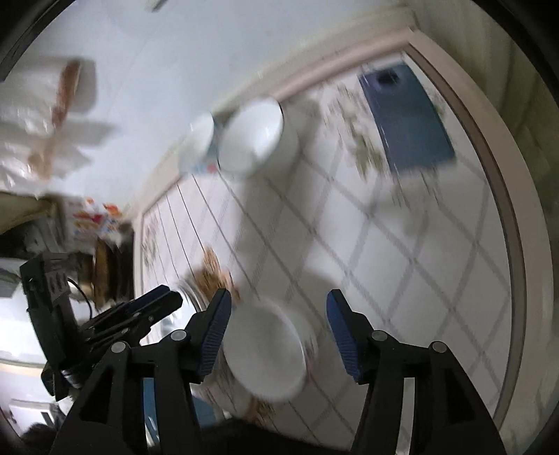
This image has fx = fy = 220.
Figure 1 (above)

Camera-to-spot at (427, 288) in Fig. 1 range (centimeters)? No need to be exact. Around 16 centimeters.
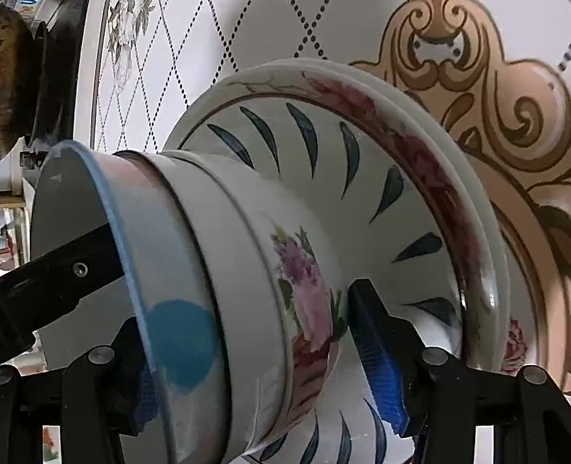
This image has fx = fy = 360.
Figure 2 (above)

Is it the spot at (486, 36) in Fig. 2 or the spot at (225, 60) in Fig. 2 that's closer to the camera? The spot at (486, 36) in Fig. 2.
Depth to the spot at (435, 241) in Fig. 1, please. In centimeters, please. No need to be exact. Around 16 centimeters.
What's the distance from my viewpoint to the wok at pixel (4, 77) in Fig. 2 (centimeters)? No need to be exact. Around 37 centimeters.
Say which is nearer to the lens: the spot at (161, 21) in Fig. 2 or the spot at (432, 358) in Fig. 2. The spot at (432, 358) in Fig. 2.
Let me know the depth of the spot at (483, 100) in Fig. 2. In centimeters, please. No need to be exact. Around 11 centimeters.
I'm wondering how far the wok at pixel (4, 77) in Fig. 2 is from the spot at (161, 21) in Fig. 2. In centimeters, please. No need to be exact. Around 33 centimeters.
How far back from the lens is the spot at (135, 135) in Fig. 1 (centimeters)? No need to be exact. Around 35 centimeters.
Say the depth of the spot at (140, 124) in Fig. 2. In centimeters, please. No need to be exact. Around 29 centimeters.
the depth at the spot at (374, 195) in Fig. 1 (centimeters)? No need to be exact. Around 20 centimeters.
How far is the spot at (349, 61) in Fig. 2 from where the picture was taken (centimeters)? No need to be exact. Around 15 centimeters.
